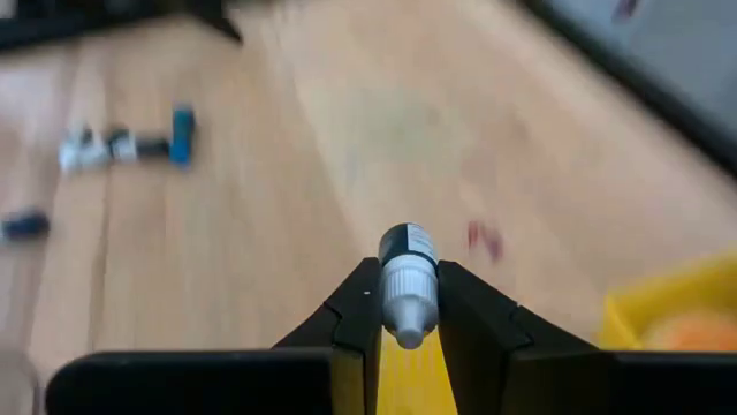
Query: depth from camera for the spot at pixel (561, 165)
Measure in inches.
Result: 12.6
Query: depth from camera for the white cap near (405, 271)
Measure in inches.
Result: 3.9
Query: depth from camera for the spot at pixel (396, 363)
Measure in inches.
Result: 9.1
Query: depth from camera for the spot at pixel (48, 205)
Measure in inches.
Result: 12.7
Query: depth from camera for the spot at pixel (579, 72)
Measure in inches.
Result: 15.5
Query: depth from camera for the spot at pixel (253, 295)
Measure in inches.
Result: 10.5
